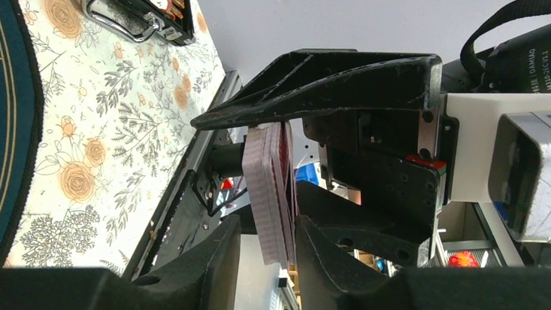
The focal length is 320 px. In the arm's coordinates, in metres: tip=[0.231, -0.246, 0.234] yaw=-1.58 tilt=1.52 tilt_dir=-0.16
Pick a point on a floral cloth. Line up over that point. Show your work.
Floral cloth: pixel (129, 89)
Going straight down, the gripper lands at: (268, 217)
Gap right in the picture ≈ 0.094 m, ignoring height (the point only appears left of the landing spot because of the viewpoint)
Gap up in the picture ≈ 0.248 m
Picture right, in the arm's axes = (cos(yaw), sin(yaw)) = (cos(-1.58), sin(-1.58)) = (-0.009, -1.000)
Picture up, in the arm's axes = (-sin(yaw), cos(yaw)) = (1.000, -0.009)
Move = gap right · picture right + gap up · picture up = 0.094 · (-0.009, -1.000) + 0.248 · (1.000, -0.009) = (0.247, -0.096) m
Goal = tip + move = (0.231, -0.246) + (0.247, -0.096) = (0.478, -0.342) m
Length of the move = √(0.247² + (-0.096)²) = 0.265 m
Lined up already (within 0.02 m)? 0.265 ≥ 0.02, so no
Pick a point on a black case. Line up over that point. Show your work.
Black case: pixel (175, 30)
Going straight down, the gripper lands at: (268, 217)
Gap right in the picture ≈ 0.102 m, ignoring height (the point only appears left of the landing spot because of the viewpoint)
Gap up in the picture ≈ 0.362 m
Picture right, in the arm's axes = (cos(yaw), sin(yaw)) = (cos(-1.58), sin(-1.58)) = (-0.009, -1.000)
Picture up, in the arm's axes = (-sin(yaw), cos(yaw)) = (1.000, -0.009)
Move = gap right · picture right + gap up · picture up = 0.102 · (-0.009, -1.000) + 0.362 · (1.000, -0.009) = (0.361, -0.105) m
Goal = tip + move = (0.231, -0.246) + (0.361, -0.105) = (0.592, -0.351) m
Length of the move = √(0.361² + (-0.105)²) = 0.376 m
Lined up already (within 0.02 m)? 0.376 ≥ 0.02, so no
